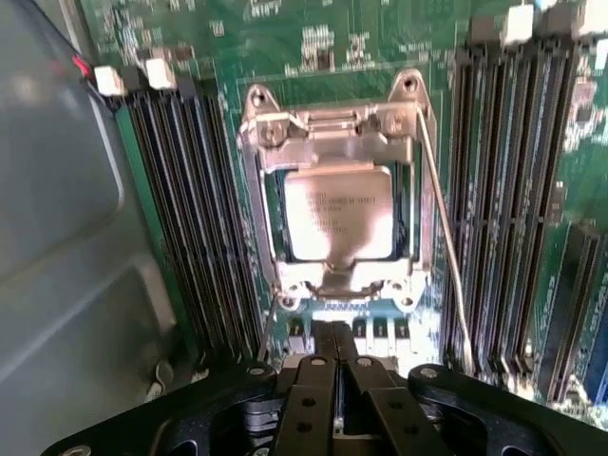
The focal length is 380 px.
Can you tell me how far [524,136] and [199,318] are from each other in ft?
0.555

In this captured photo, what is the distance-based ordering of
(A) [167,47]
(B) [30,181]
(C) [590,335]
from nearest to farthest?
(B) [30,181]
(A) [167,47]
(C) [590,335]

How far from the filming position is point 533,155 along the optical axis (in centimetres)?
13.8

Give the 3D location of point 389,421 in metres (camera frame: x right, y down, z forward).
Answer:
(0.018, 0.039, 0.077)

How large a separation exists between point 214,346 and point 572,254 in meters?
0.175

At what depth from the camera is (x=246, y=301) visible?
187 millimetres

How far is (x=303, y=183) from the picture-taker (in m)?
0.150

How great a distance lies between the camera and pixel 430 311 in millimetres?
176

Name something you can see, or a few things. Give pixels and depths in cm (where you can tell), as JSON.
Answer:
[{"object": "chip", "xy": [337, 210], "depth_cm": 15.3}, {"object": "green circuit board", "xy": [380, 39], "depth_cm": 13.1}, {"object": "thin wire lever", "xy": [446, 232]}]

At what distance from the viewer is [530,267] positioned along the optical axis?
6.15 inches

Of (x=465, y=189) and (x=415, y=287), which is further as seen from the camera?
(x=415, y=287)

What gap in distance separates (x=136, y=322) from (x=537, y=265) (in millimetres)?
181

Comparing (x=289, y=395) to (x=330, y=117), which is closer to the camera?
(x=289, y=395)

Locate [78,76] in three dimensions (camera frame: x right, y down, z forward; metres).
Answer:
(-0.086, -0.060, 0.141)

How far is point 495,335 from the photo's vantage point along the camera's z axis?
0.568 feet

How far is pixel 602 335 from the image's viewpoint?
167 millimetres

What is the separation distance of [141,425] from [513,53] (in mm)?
145

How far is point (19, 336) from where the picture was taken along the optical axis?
116mm
